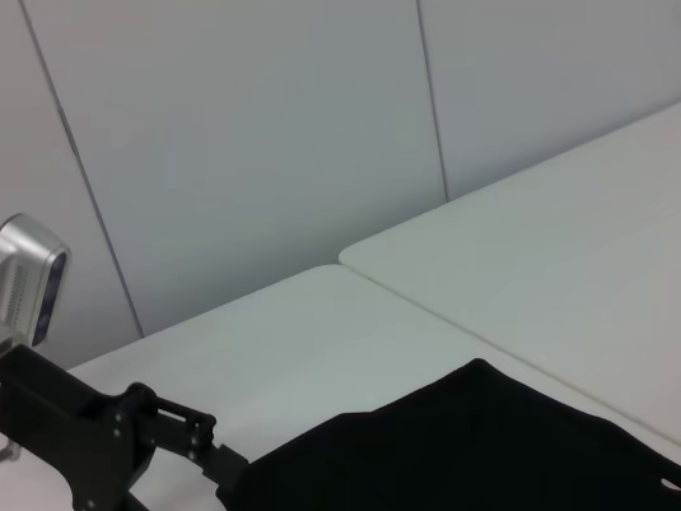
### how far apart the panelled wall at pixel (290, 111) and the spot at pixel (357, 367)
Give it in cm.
32.1 cm

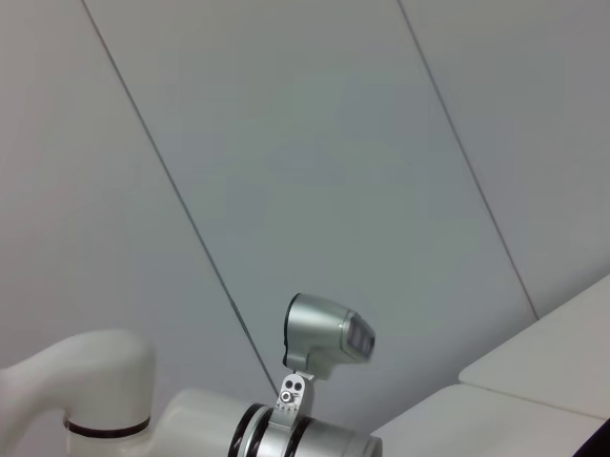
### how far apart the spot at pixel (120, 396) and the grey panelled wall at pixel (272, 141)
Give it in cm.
46.6 cm

